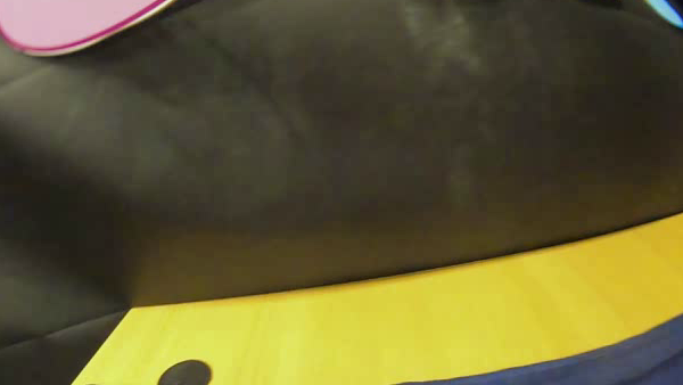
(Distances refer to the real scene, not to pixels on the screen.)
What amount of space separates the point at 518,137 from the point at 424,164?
0.105 meters

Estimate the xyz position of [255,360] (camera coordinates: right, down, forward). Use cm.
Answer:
(-7.0, 16.7, 28.2)

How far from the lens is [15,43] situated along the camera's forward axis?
233mm

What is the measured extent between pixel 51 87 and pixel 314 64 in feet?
0.824

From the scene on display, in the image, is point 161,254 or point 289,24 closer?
point 289,24

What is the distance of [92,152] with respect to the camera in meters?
0.291

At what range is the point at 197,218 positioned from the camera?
330 mm

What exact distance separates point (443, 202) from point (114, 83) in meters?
0.327

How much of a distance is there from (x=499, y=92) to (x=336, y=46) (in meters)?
0.150

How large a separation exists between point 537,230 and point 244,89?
340mm

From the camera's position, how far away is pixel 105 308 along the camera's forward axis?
359mm

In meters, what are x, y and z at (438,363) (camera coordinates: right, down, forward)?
(0.087, 0.145, 0.255)

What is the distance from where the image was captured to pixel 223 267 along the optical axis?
358mm

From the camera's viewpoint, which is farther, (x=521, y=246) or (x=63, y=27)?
(x=521, y=246)

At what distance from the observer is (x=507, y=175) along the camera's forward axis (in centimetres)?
33.8

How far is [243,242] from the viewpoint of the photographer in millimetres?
346

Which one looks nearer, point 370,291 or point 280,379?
point 280,379

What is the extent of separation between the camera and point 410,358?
26.5 cm

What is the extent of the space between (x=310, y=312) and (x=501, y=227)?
8.86 inches

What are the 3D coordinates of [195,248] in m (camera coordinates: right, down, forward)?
(-0.148, 0.064, 0.344)

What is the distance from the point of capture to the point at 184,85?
0.281 m
